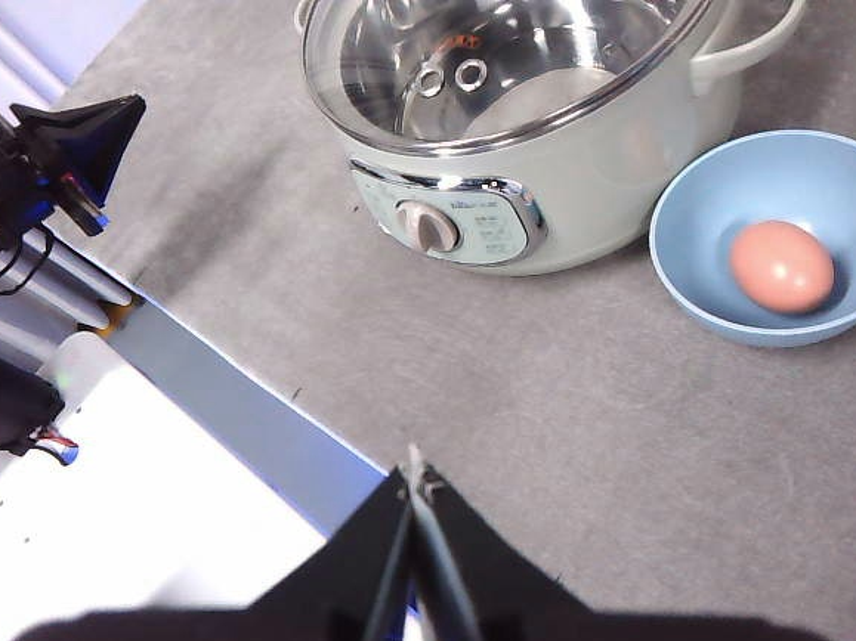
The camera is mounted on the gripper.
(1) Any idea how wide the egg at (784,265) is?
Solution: ~5.8 cm
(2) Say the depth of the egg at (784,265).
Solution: ~34.1 cm
